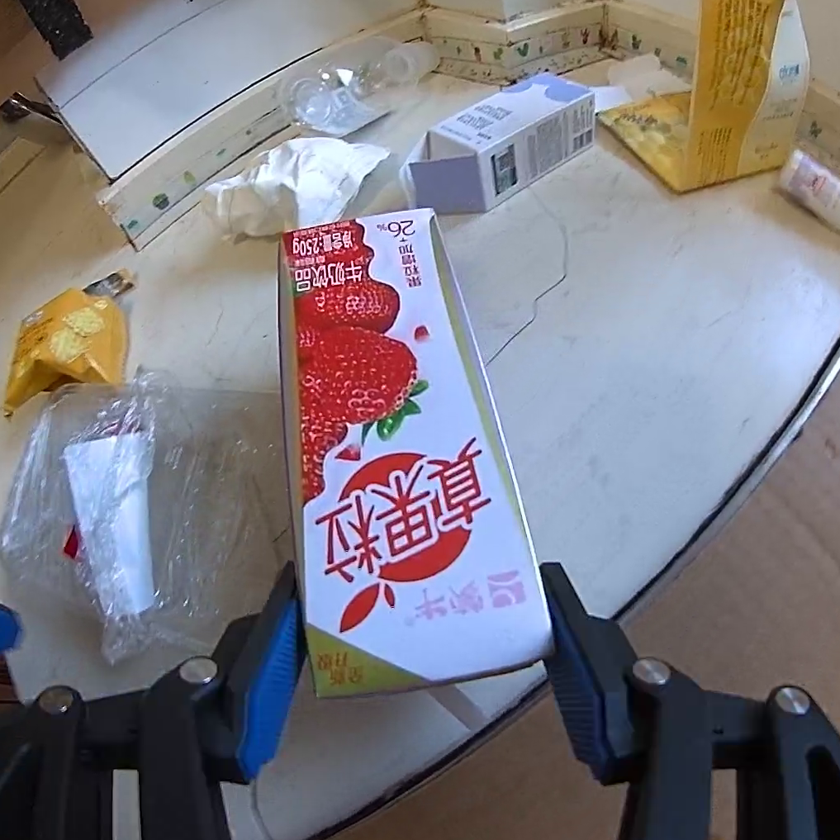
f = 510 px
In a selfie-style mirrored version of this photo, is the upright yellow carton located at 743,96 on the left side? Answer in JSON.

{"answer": "yes"}

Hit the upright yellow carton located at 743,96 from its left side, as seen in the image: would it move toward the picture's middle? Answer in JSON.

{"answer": "no"}

